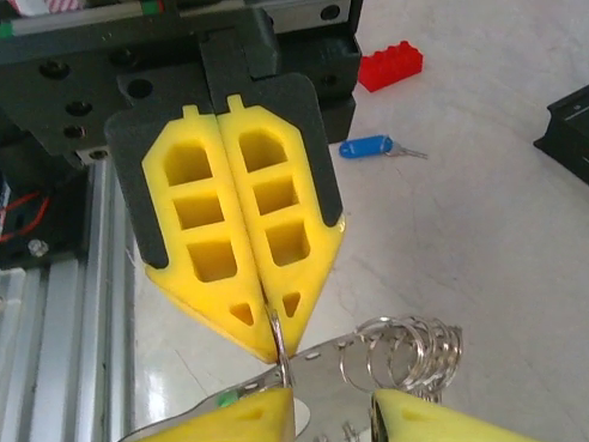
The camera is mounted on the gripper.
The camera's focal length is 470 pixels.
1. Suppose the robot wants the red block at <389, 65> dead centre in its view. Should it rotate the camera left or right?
right
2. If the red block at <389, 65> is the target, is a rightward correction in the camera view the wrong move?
no
